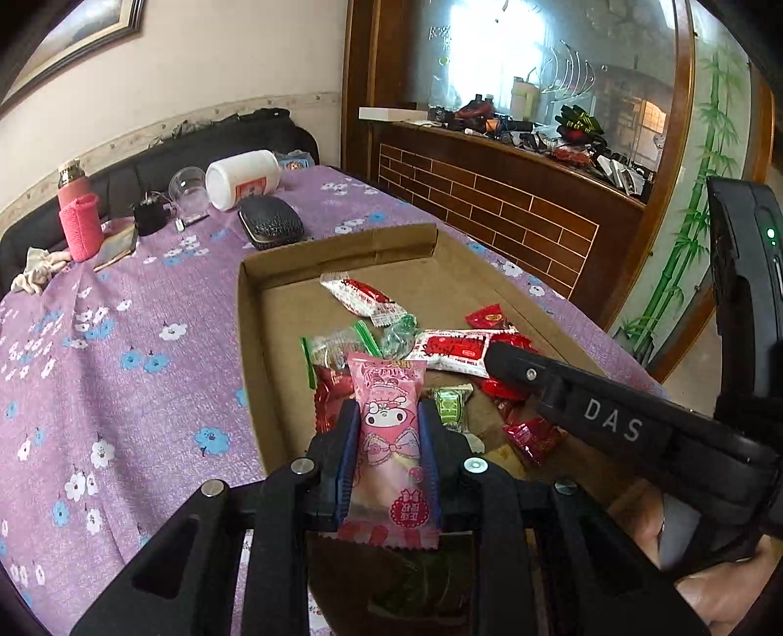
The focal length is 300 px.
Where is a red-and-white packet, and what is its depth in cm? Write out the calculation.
Position in the image: (362, 294)
Edges: (352, 312), (369, 285)
Span in the image = √((369 − 352)² + (312 − 285)²) = 32 px
Actual span ≈ 2.6 cm
Distance = focal length × actual span / span in the image = 300 × 2.6 / 32 = 24.4 cm
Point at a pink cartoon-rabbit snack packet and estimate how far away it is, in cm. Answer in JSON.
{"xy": [389, 441], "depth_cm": 10.6}
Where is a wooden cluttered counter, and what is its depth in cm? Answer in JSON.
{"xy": [514, 196], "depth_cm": 76.9}
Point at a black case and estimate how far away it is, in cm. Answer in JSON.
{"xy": [272, 225], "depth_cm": 30.1}
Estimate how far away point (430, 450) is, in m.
0.09
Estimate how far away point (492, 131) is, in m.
0.78
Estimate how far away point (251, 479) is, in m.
0.14
